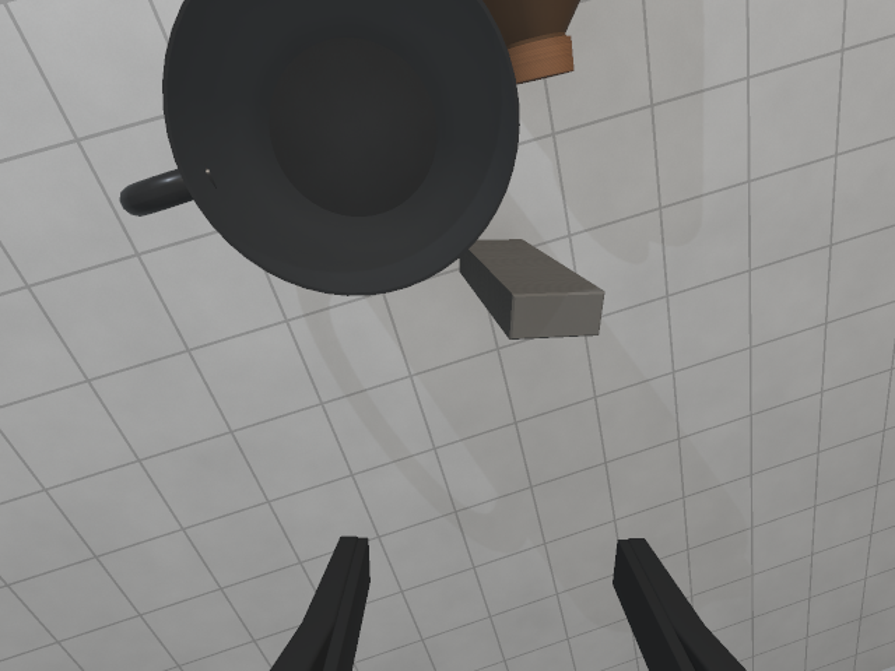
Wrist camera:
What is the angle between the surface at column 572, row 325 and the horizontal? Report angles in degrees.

0°

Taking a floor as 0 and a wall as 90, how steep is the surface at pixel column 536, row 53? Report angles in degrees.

19°

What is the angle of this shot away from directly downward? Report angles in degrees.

24°

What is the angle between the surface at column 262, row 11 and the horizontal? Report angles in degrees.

87°

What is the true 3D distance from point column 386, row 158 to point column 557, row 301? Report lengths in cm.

12.2 cm

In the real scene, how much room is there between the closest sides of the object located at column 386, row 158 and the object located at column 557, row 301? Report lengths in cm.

2.8 cm

